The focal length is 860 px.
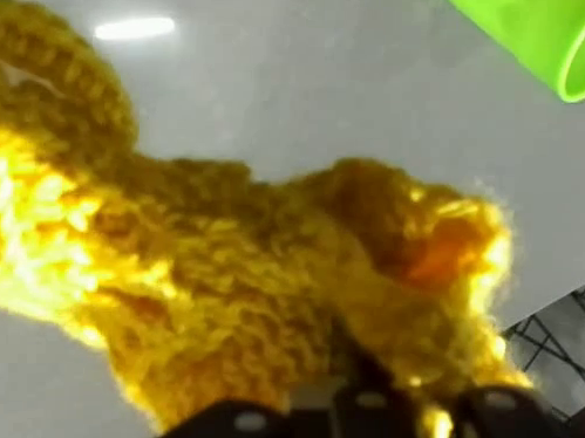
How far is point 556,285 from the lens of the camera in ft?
4.141

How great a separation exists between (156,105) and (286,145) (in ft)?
0.421

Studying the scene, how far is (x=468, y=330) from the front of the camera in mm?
142

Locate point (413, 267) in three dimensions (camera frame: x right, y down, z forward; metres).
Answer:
(0.021, 0.009, 0.153)

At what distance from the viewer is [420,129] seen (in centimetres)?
67.6

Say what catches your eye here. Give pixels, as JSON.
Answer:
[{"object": "cloth", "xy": [11, 163]}]

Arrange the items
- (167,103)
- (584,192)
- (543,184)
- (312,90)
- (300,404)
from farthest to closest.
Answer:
(584,192)
(543,184)
(312,90)
(167,103)
(300,404)

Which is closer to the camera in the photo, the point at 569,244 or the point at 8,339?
the point at 8,339

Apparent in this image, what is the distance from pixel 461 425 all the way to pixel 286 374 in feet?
0.099

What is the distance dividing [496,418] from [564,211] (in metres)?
0.980

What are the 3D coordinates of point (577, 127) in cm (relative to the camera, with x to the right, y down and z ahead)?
(28.6, -9.1, 89.7)

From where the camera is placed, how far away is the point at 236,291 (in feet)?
0.482

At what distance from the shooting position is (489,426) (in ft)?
0.401

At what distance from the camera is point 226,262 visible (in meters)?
0.147

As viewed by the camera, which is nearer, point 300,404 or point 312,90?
point 300,404

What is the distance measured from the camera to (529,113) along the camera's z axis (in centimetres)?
79.5

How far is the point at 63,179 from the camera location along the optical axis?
149 mm

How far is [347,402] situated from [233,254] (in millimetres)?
35
